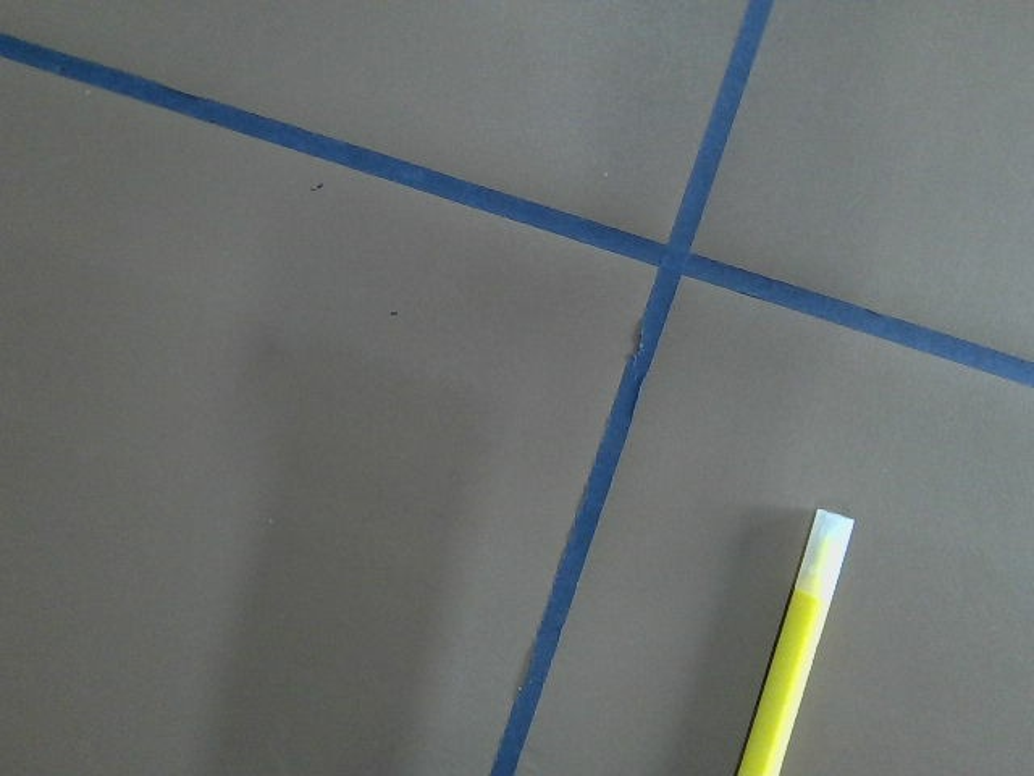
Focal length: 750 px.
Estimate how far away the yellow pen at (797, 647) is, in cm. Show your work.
True span ≈ 1.6 cm
Edges: (777, 641), (815, 653)
Span in the image = √((815 − 777)² + (653 − 641)²) = 40 px
Depth = focal length × true span ÷ span in the image = 750 × 1.6 ÷ 40 = 30.0 cm
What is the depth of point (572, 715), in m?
0.33
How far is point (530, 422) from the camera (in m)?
0.33
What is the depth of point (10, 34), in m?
0.34
